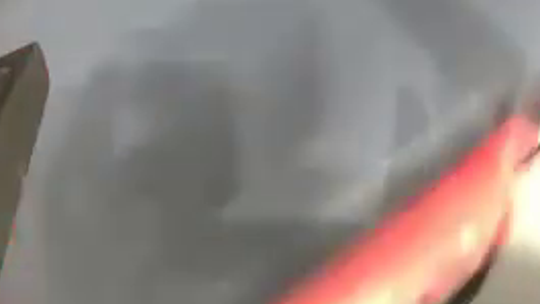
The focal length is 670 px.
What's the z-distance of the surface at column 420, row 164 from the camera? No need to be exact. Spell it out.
Eight inches.
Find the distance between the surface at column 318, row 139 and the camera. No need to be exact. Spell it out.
Eight inches.
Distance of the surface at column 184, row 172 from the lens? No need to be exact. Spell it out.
Eight inches.
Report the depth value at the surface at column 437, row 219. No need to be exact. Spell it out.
Eight inches.
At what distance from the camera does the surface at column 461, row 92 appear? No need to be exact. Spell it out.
Eight inches.
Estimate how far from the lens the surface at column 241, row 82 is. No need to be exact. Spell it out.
Eight inches.
